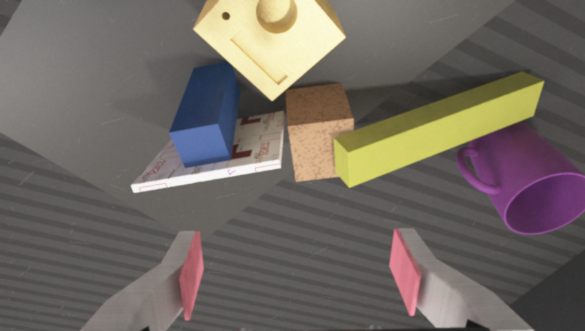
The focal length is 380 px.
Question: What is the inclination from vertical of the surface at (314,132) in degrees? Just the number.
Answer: 90

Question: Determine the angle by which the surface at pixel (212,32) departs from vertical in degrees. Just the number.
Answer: 90

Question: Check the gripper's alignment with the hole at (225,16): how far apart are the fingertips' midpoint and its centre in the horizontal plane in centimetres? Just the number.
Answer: 6

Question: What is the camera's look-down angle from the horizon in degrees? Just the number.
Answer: 52

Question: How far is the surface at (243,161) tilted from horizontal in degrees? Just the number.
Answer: 76

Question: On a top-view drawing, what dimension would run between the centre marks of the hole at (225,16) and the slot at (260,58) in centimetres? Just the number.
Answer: 4

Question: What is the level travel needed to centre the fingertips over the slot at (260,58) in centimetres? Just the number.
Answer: 2

